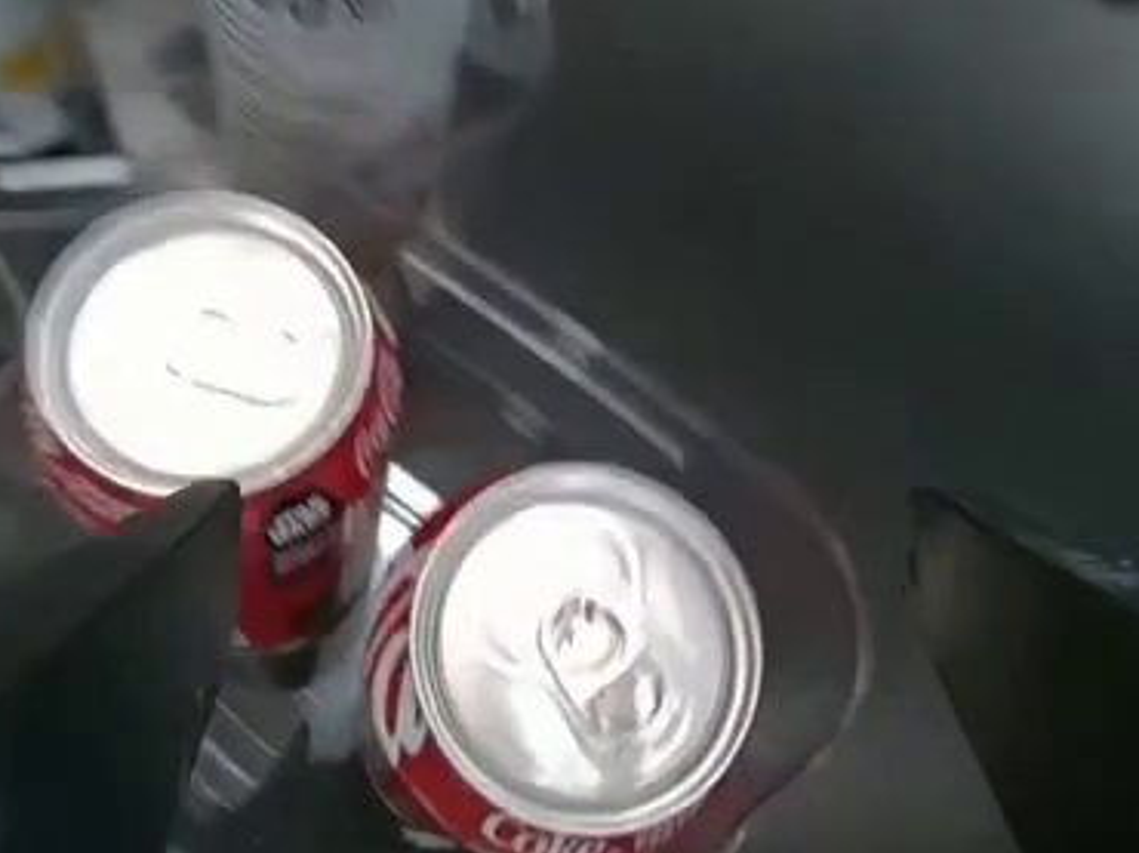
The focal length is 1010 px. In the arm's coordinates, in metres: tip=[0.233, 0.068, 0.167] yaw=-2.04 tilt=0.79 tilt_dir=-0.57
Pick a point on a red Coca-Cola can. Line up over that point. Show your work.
Red Coca-Cola can: pixel (567, 626)
Spot straight below the gripper: (507, 613)
Offset right in the image ≈ 0.010 m
Offset up in the image ≈ -0.002 m
Image right, in the arm's axes = (cos(yaw), sin(yaw)) = (cos(-2.04), sin(-2.04)) = (-0.452, -0.892)
Image up, in the arm's axes = (-sin(yaw), cos(yaw)) = (0.892, -0.452)
Move = offset right × image right + offset up × image up = 0.010 × (-0.452, -0.892) + (-0.002) × (0.892, -0.452) = (-0.006, -0.008) m
New position = tip + move = (0.233, 0.068) + (-0.006, -0.008) = (0.227, 0.060) m
Length of the move = √((-0.006)² + (-0.008)²) = 0.010 m
Lined up to begin with (within 0.02 m)? 0.010 < 0.02, so yes
